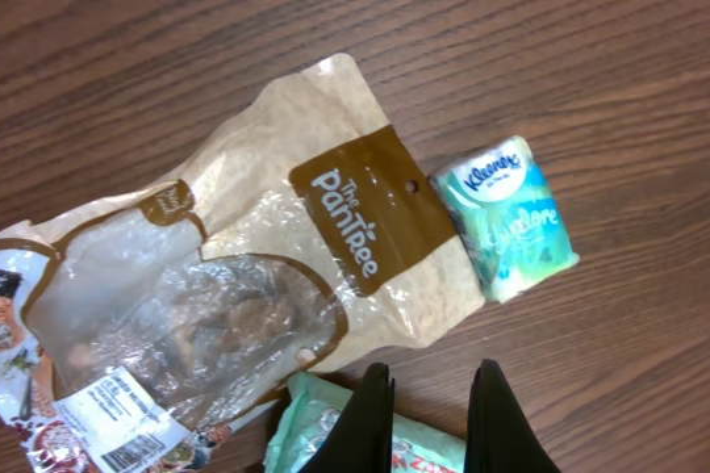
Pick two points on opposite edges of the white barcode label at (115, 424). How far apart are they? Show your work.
Real size ≈ 3.5 cm
Edge pixels: (84, 447), (151, 399)
Apparent size = √((151 − 84)² + (447 − 399)²) = 82 px
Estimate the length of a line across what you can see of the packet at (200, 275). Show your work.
Real size ≈ 12.0 cm
Edge pixels: (150, 185), (268, 399)
Apparent size = √((268 − 150)² + (399 − 185)²) = 244 px
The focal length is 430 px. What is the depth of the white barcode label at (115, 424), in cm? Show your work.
Depth = focal length × real size / apparent size = 430 × 3.5 / 82 = 18.4 cm
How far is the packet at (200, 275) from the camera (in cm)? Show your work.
Depth = focal length × real size / apparent size = 430 × 12.0 / 244 = 21.1 cm
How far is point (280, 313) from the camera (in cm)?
20.4
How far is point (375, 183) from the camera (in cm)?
20.9
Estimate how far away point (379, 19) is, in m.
0.22
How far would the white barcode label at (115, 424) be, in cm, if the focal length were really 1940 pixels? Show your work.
Depth = focal length × real size / apparent size = 1940 × 3.5 / 82 = 82.8 cm
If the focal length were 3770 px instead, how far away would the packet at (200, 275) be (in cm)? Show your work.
Depth = focal length × real size / apparent size = 3770 × 12.0 / 244 = 185.4 cm
